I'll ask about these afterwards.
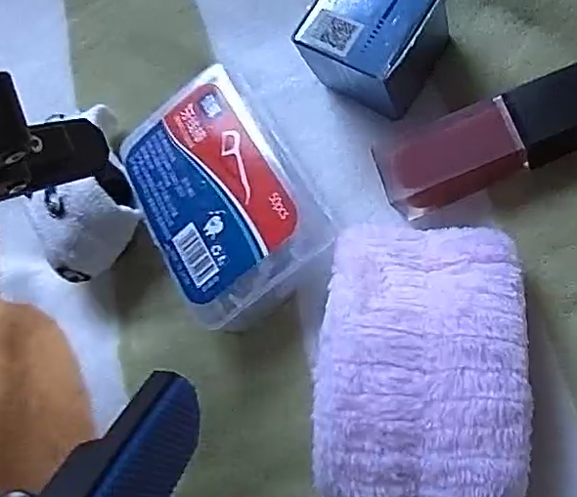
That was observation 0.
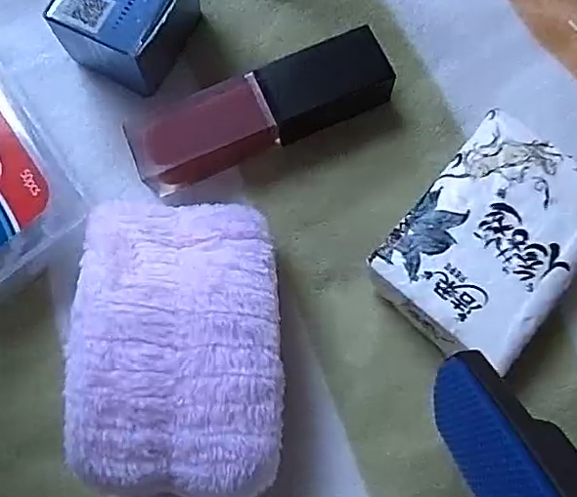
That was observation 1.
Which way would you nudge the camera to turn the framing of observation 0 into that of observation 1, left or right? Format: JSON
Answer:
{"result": "right"}
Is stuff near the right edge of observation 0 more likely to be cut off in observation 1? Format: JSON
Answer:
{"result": "no"}
